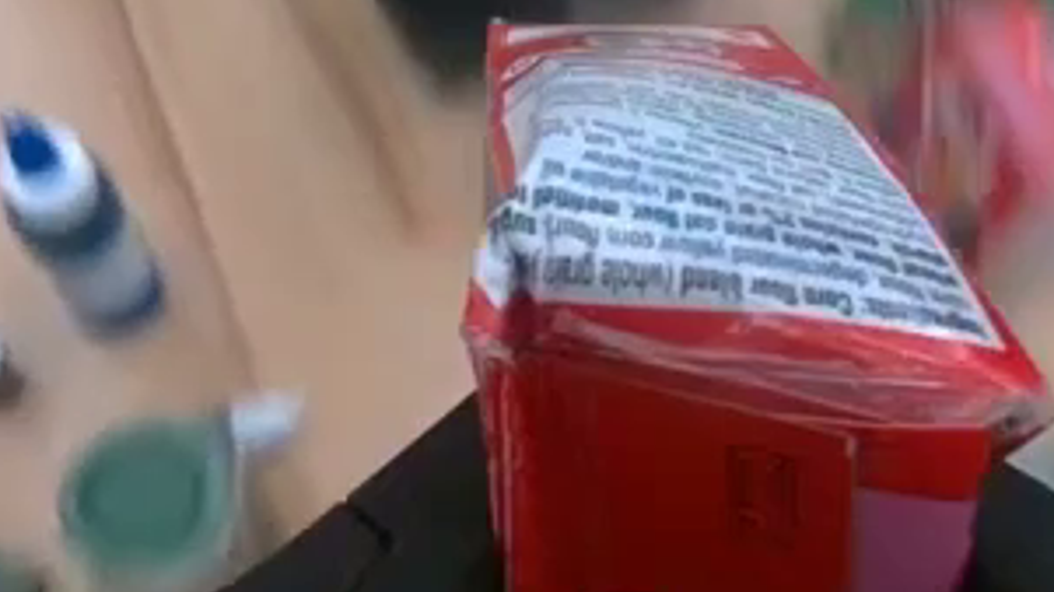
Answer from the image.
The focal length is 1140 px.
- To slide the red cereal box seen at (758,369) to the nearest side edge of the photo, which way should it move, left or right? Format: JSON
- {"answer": "right"}
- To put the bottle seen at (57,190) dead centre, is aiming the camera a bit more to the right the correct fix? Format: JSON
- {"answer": "no"}
